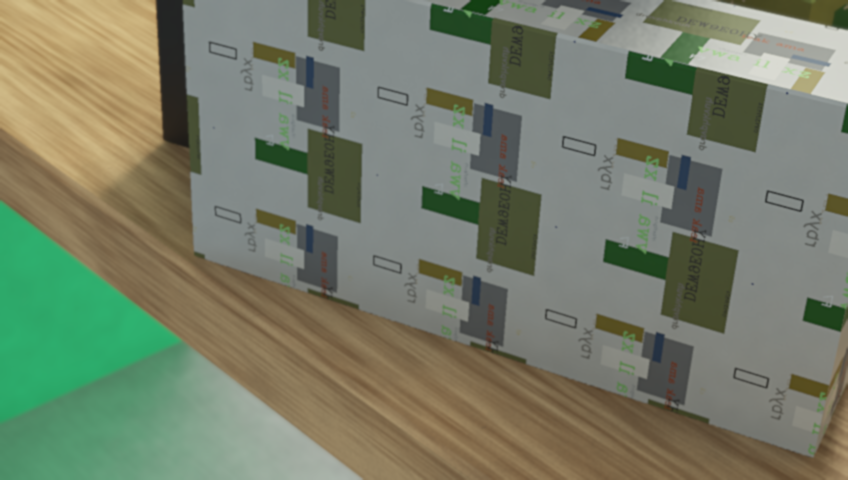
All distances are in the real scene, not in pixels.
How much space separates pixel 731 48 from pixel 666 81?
0.060ft

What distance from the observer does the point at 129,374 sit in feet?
5.584

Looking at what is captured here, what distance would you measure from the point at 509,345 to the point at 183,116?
0.485ft

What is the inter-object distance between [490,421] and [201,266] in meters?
0.104

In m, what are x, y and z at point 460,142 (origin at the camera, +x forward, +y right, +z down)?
(0.393, 0.009, -0.024)

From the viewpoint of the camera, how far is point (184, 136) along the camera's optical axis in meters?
0.507

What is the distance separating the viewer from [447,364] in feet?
1.368

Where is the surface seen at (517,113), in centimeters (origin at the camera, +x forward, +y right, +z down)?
(38.2, 2.3, -3.1)

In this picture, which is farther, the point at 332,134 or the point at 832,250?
the point at 332,134

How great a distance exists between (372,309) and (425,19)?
0.296 feet

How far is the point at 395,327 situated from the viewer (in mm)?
430

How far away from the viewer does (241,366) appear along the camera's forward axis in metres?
0.447

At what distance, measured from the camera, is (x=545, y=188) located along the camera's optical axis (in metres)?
0.388

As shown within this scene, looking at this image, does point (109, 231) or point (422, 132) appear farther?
point (109, 231)

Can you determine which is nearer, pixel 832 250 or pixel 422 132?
pixel 832 250

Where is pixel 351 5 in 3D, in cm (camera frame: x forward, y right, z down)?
(38.9, -1.8, -5.8)

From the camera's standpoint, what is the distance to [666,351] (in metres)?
0.394

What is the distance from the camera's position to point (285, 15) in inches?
15.74

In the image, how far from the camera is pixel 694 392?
396 millimetres

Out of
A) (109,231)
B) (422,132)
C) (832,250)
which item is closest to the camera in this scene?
(832,250)

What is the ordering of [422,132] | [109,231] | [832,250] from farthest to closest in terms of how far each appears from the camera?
[109,231]
[422,132]
[832,250]

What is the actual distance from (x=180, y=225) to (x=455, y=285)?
99 mm

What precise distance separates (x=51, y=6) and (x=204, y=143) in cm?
19.5
